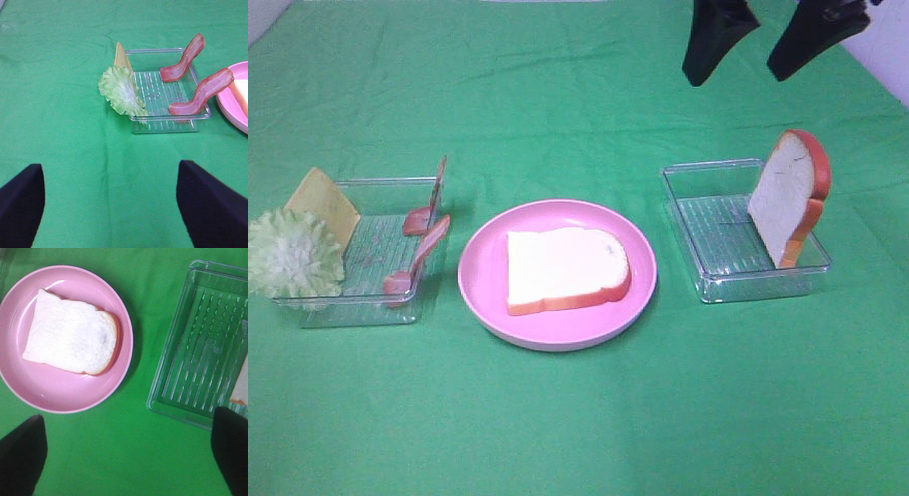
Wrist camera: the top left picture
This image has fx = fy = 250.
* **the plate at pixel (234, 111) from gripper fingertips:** 16.7 inches
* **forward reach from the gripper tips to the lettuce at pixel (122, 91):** 12.5 inches
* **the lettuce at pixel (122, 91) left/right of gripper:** Right
